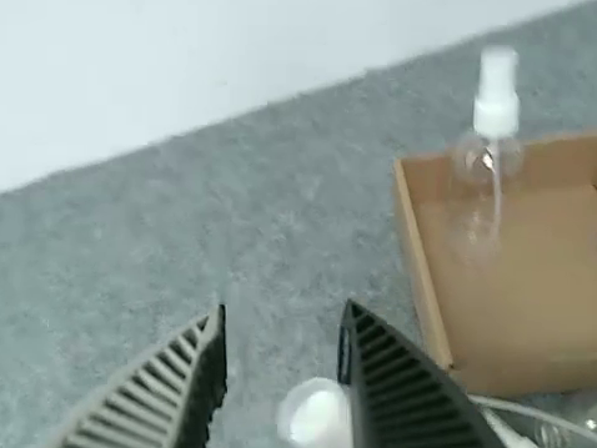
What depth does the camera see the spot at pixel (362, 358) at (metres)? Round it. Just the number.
0.11
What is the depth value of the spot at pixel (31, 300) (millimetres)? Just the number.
400
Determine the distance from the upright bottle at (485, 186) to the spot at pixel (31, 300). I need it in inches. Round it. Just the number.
12
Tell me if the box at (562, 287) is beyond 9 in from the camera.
yep
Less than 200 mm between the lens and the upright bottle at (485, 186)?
nope
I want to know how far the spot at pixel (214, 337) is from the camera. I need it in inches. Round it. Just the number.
5
